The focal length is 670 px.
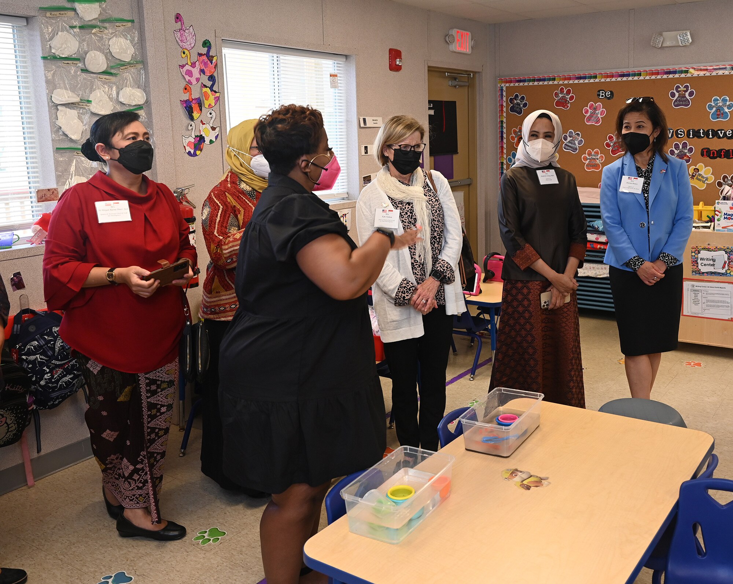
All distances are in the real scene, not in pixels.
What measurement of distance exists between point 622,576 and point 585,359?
394 cm

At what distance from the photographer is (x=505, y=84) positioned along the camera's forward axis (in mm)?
7074

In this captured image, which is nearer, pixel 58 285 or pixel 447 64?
pixel 58 285

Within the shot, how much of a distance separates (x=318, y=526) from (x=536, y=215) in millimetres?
1820

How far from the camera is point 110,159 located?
266 centimetres

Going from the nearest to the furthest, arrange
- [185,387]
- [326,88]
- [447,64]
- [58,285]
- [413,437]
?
1. [58,285]
2. [413,437]
3. [185,387]
4. [326,88]
5. [447,64]

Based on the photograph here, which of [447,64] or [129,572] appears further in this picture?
[447,64]

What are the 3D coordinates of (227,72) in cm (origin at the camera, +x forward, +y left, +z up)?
(451, 93, 147)

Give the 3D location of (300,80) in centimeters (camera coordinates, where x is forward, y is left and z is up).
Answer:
(508, 50, 160)

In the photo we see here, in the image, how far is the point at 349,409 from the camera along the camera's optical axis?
1.92m

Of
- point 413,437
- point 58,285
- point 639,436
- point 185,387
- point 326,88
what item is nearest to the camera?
point 639,436

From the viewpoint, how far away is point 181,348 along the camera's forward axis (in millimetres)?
2869

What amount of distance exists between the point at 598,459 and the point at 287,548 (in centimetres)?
95

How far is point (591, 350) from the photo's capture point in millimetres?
5344

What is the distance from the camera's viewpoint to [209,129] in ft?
13.9

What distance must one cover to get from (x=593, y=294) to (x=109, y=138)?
4.77 m

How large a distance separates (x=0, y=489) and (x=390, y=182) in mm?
2410

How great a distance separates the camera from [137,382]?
2.79 metres

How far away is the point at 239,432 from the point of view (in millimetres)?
1930

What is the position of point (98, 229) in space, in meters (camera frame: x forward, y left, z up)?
(2.63, 1.05, 0.24)

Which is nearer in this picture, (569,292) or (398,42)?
(569,292)

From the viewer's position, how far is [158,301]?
2762mm

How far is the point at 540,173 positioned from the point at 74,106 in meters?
2.42
